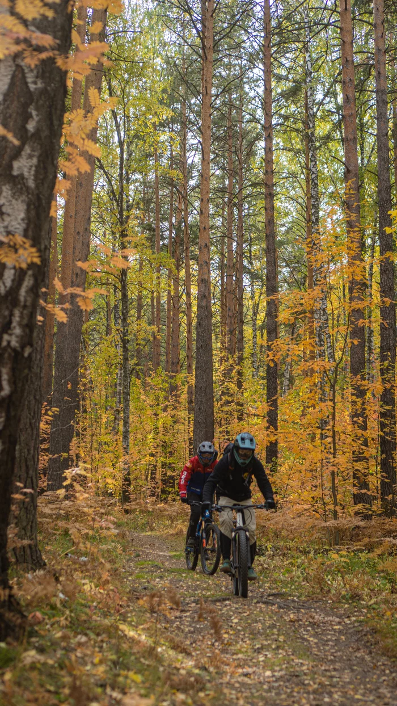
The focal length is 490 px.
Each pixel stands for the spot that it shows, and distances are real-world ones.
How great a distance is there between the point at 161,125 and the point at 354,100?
12465 millimetres

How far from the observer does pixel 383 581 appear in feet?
22.9

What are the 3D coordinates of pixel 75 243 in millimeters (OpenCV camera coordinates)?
(-2807, -2496, 11109)

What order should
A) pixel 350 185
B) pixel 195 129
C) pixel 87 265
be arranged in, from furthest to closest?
pixel 195 129 > pixel 350 185 > pixel 87 265

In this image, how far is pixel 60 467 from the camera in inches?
401

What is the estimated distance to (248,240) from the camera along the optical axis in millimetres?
24094

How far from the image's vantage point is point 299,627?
5.20m

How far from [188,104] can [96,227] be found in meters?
7.68

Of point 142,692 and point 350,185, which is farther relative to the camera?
point 350,185

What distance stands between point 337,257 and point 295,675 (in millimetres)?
7538

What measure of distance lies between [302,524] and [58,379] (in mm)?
6068

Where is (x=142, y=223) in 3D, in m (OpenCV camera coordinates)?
(-2.78, -6.44, 24.16)

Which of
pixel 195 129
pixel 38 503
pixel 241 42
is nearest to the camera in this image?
pixel 38 503

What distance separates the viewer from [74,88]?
40.1 ft

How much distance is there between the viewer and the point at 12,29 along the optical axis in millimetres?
2838

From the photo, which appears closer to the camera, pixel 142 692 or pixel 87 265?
pixel 142 692

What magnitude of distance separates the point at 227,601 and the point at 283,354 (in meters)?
6.98

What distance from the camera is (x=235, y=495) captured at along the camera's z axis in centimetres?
683

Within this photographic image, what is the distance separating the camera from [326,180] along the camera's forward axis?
2116 centimetres

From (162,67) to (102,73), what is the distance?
791 cm

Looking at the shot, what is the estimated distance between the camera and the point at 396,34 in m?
18.2

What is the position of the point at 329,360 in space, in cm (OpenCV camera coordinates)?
(398, 23, 1479)

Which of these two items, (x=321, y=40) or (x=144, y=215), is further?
(x=144, y=215)
